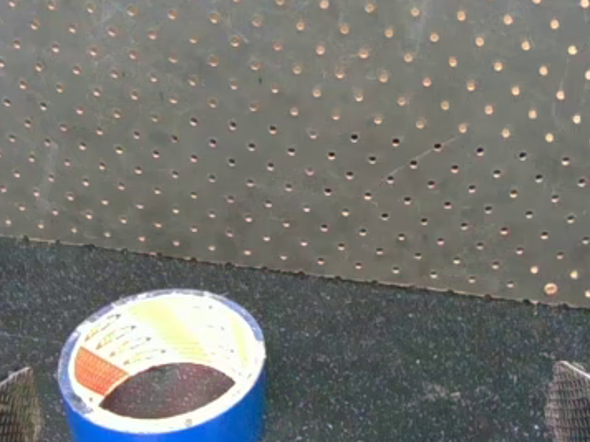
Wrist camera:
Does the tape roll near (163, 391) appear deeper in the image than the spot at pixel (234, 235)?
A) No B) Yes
A) No
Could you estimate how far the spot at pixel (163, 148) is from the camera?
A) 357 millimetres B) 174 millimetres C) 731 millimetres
A) 357 millimetres
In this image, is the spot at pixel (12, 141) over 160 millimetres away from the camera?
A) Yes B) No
A) Yes
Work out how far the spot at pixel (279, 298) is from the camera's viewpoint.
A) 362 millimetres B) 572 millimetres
A) 362 millimetres
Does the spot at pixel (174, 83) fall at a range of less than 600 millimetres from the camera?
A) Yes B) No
A) Yes
